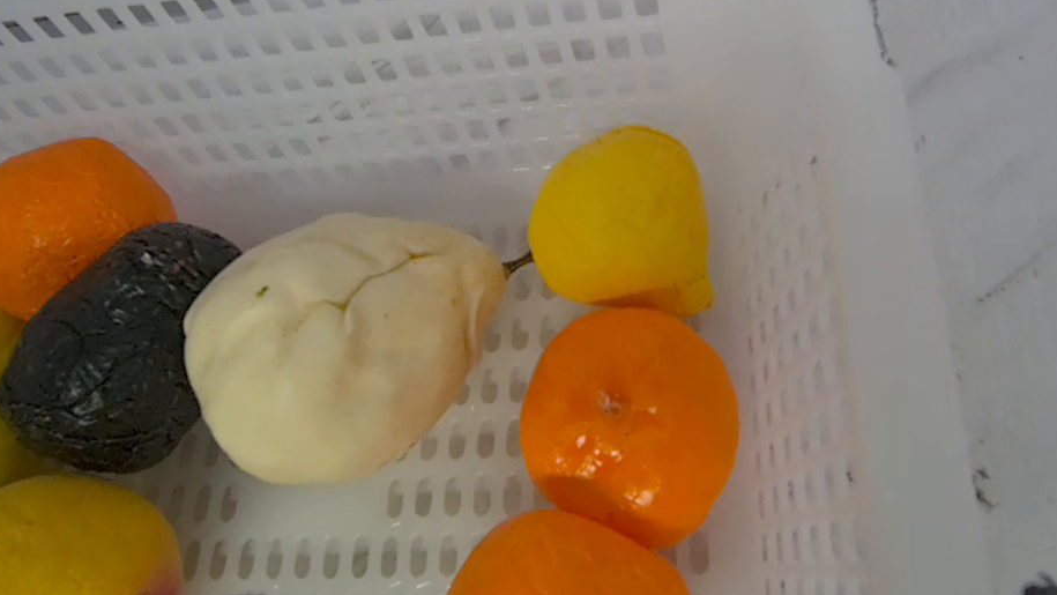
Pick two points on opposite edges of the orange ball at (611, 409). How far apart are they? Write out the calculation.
Real size ≈ 5.8 cm
Opposite edges: (534, 376), (735, 463)
Size in the image = √((735 − 534)² + (463 − 376)²) = 219 px
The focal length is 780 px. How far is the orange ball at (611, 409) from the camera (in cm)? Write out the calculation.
Depth = focal length × real size ÷ size in the image = 780 × 5.8 ÷ 219 = 20.7 cm
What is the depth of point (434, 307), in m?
0.220
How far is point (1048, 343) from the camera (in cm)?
23.7
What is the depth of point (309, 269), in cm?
20.8
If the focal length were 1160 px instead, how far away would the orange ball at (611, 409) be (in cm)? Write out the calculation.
Depth = focal length × real size ÷ size in the image = 1160 × 5.8 ÷ 219 = 30.7 cm
